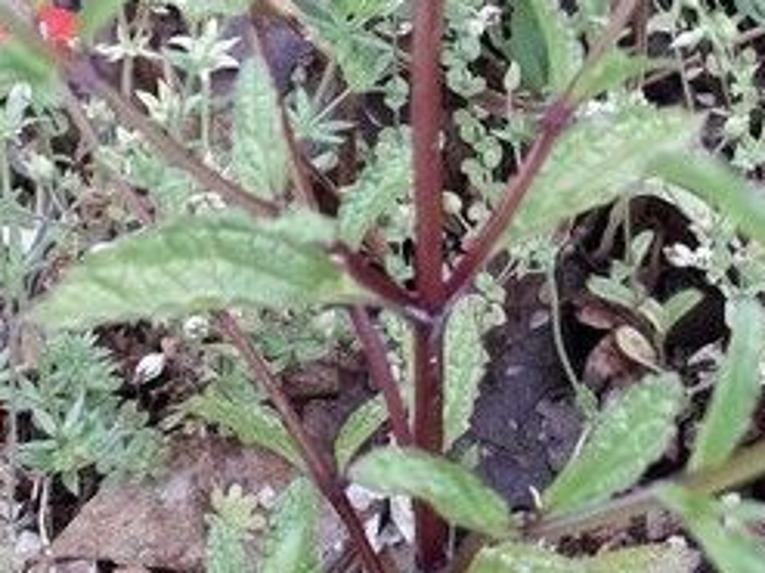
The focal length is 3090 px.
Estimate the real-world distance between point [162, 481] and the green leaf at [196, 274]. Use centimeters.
18.5cm
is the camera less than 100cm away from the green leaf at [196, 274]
yes
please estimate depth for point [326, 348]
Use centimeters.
62.3cm
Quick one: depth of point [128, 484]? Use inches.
24.5in
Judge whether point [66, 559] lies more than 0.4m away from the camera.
yes
